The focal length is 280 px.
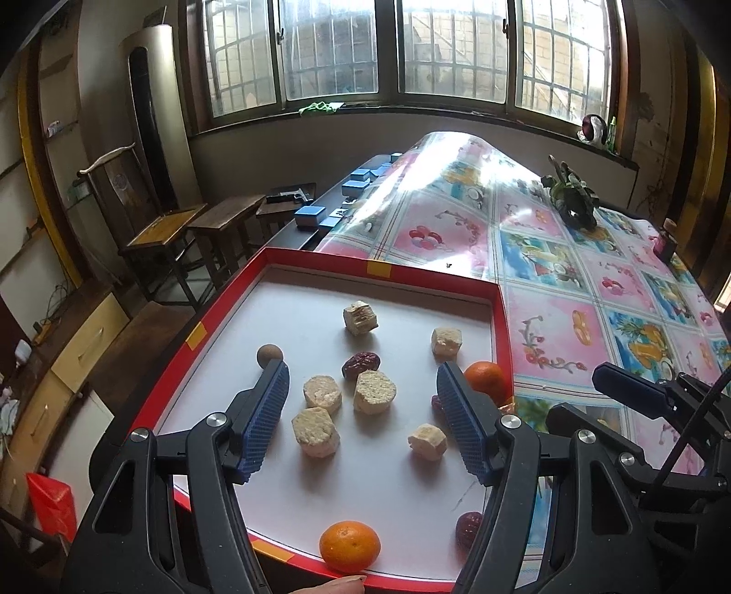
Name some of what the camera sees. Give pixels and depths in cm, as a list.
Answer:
- red tray [498,320]: 24.4 cm
- red date [468,527]: 11.9 cm

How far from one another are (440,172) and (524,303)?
11.42 inches

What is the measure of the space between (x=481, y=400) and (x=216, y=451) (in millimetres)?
86

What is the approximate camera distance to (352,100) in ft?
4.156

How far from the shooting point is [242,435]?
0.069 m

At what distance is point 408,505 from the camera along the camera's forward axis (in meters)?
0.144

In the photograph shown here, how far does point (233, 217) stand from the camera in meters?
1.169

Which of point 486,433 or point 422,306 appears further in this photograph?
point 422,306

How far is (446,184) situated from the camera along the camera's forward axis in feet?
1.420

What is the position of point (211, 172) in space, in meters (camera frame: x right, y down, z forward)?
(-1.016, -0.854, 1.566)

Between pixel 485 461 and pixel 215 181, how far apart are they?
2.033 metres

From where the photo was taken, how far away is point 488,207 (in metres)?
0.431

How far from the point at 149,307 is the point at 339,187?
74.4cm

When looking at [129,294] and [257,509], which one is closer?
[257,509]

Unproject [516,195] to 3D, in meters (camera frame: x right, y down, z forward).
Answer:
(0.310, -0.206, 0.478)

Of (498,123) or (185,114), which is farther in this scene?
(185,114)

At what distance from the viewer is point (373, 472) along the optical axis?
161mm

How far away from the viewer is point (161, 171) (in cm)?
124.6
